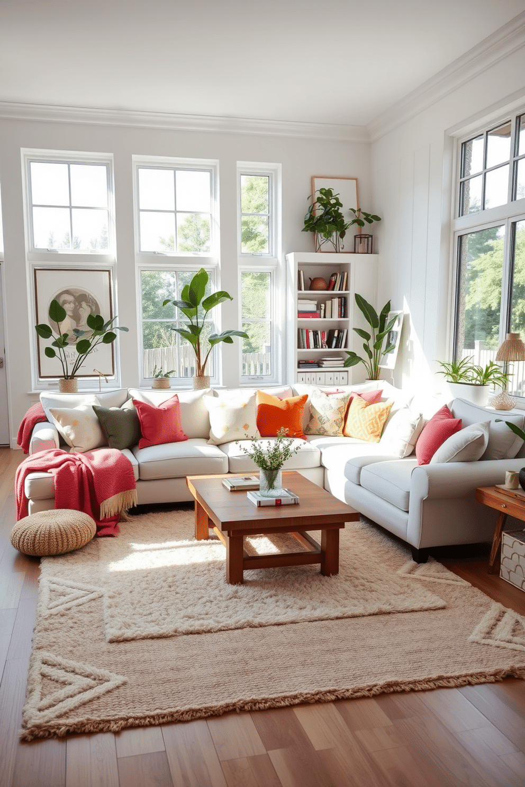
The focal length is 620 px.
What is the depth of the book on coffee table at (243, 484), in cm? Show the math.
Endpoints: (222, 483), (259, 483)
True span ~ 23.1 cm
Span in pixels = 259 - 222 = 37 px
Depth = focal length * true span / span in pixels = 620 * 23.1 / 37 = 387.1 cm
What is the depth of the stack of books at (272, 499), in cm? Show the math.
Endpoints: (248, 499), (298, 496)
True span ~ 28.2 cm
Span in pixels = sqrt((298 - 248)**2 + (499 - 496)**2) = 50 px
Depth = focal length * true span / span in pixels = 620 * 28.2 / 50 = 349.7 cm
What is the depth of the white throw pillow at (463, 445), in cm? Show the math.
Endpoints: (429, 462), (489, 421)
True span ~ 43.6 cm
Span in pixels = sqrt((489 - 429)**2 + (462 - 421)**2) = 73 px
Depth = focal length * true span / span in pixels = 620 * 43.6 / 73 = 370.3 cm
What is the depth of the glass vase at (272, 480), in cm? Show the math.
Endpoints: (270, 469), (270, 496)
True span ~ 16.3 cm
Span in pixels = 496 - 469 = 27 px
Depth = focal length * true span / span in pixels = 620 * 16.3 / 27 = 374.3 cm
